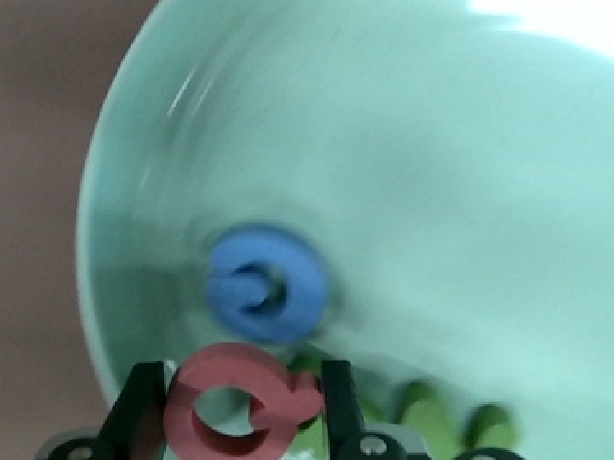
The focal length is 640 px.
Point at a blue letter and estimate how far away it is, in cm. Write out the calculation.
Location: (266, 285)
Edge pixels: (208, 276), (328, 293)
Size in the image = sqrt((328 - 208)^2 + (293 - 276)^2) = 121 px
Actual size: about 3.1 cm
Distance from the camera = focal length * actual size / size in the image = 640 * 3.1 / 121 = 16.4 cm
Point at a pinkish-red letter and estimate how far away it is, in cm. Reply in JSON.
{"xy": [230, 413], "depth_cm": 16.0}
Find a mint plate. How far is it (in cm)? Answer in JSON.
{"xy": [608, 194], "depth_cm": 15.8}
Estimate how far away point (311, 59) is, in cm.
15.4
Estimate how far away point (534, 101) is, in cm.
15.5
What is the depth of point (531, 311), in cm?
16.5
